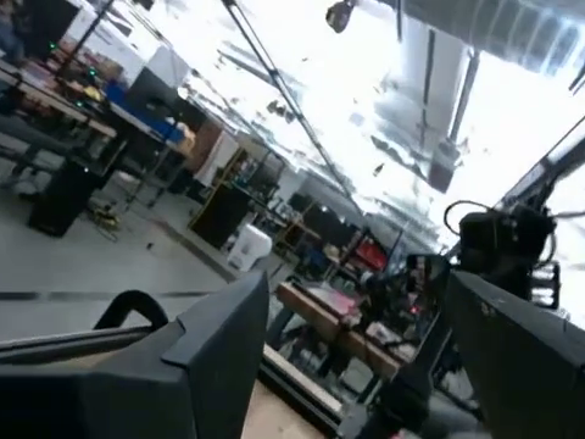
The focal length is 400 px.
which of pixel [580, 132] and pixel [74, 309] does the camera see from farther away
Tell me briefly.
Pixel [74, 309], by depth.
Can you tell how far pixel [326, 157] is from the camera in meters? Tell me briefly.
The camera is 5.40m from pixel [326, 157].
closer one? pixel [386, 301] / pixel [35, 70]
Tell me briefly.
Pixel [386, 301] is closer.
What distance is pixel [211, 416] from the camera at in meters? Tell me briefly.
Estimated at 0.07m.
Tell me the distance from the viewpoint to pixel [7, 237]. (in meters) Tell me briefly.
I'd say 2.68m.
